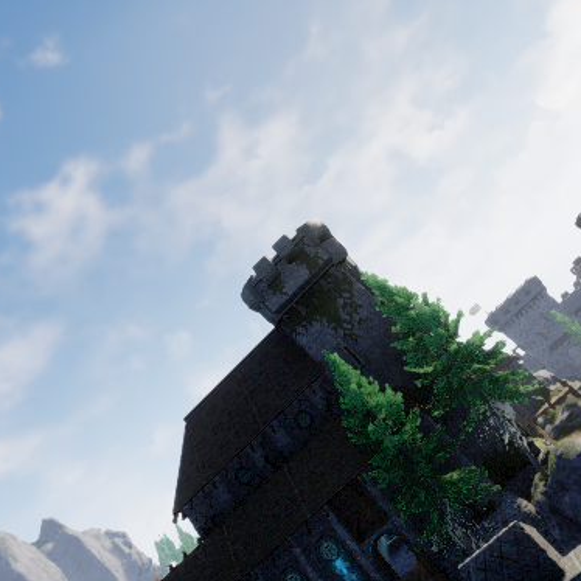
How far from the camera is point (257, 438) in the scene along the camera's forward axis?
35.9 metres

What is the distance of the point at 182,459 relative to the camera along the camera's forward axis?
127 ft

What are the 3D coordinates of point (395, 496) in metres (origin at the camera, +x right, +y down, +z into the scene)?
(5.32, 10.86, 28.04)

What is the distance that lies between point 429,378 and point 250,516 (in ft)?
49.2

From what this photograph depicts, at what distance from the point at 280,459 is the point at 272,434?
1.71m

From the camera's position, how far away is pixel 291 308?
36198mm

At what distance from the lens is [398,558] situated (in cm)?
3747

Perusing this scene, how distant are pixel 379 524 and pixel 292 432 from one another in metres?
7.98

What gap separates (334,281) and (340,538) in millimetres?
15960

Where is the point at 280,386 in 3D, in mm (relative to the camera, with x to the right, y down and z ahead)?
(-993, 6782, 36381)

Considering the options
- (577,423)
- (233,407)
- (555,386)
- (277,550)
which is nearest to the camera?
(277,550)

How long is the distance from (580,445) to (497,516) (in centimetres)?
575

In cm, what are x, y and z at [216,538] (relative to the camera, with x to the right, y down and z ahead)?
(-520, 1650, 3397)

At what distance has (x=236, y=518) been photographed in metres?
33.8

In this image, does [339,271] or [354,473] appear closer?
[354,473]

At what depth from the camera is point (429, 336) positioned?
26543 mm

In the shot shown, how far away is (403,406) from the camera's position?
91.9 ft

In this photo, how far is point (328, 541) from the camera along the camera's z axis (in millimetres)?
30767

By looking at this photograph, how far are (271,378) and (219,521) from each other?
34.7 feet

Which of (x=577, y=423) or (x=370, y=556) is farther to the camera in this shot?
(x=577, y=423)

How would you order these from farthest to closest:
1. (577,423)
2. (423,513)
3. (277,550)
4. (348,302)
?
(577,423) > (348,302) > (277,550) > (423,513)

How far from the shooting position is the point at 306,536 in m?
31.1
